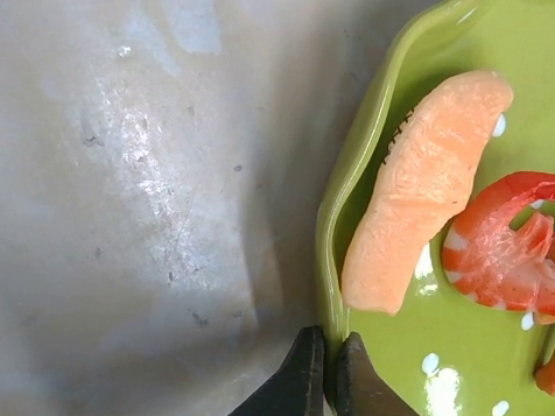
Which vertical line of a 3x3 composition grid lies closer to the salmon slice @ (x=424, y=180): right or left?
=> Right.
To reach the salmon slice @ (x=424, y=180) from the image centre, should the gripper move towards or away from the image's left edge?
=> Away from.
